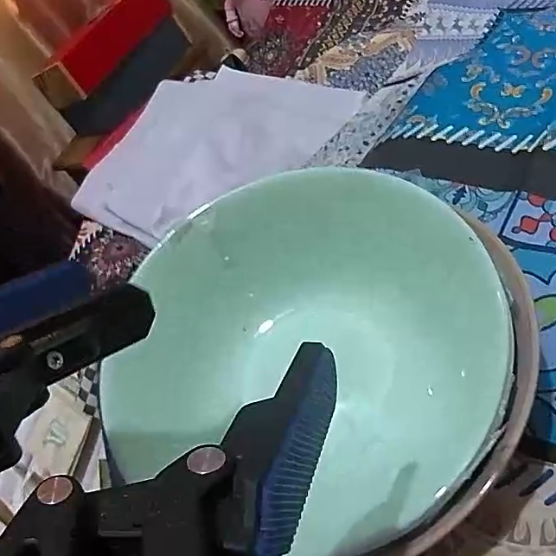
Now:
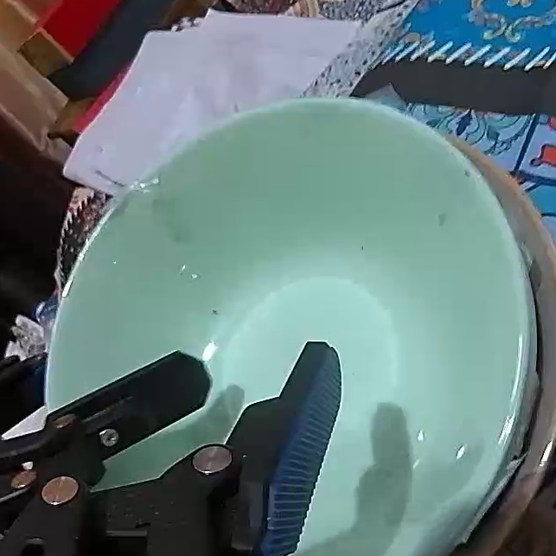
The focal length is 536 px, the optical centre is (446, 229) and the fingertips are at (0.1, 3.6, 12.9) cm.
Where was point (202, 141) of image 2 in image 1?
[243, 192]
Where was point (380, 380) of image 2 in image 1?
[375, 391]
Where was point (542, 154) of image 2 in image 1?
[521, 223]
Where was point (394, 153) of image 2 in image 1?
[406, 215]
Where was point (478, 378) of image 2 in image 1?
[462, 388]
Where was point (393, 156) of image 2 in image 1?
[405, 217]
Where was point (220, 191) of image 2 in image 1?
[258, 239]
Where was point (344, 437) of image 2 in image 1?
[339, 437]
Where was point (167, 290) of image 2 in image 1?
[201, 308]
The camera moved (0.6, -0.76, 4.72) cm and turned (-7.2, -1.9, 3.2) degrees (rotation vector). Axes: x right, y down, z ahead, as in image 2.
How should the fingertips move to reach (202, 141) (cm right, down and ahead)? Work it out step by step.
Same point in image 1: (243, 192)
Lens distortion: too large to triangulate
Depth by eye: about 16.0 cm
Right of the camera: about -7.9 cm
Down from the camera: about -2.9 cm
From the fingertips = (right, down, depth) - fingertips = (-7.9, -2.9, 16.0) - (0.1, 3.6, 12.9) = (-8.0, -6.5, 3.1) cm
Between the fingers? no
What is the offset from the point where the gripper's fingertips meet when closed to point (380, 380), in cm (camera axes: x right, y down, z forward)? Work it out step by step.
Same point in image 1: (375, 391)
Lens distortion: small
Without the rotation = (375, 391) rotated by (7.2, 1.9, -3.2) degrees = (402, 322)
Parallax in y = 322 - 380 = -58 px
Pixels from centre = 322 - 229 = 93 px
Depth = (focal length * move down - pixels from centre * move ahead) / parallax = (536 * (-0.76) - 93 * 4.72) / (-58) = (-407.36 - 438.96) / (-58) = -846.32 / (-58) = 14.6 cm
Right of the camera: about -1.9 cm
Down from the camera: about 4.3 cm
From the fingertips = (right, down, depth) - fingertips = (-1.9, 4.3, 14.6) - (0.1, 3.6, 12.9) = (-2.0, 0.7, 1.7) cm
Between the fingers? maybe
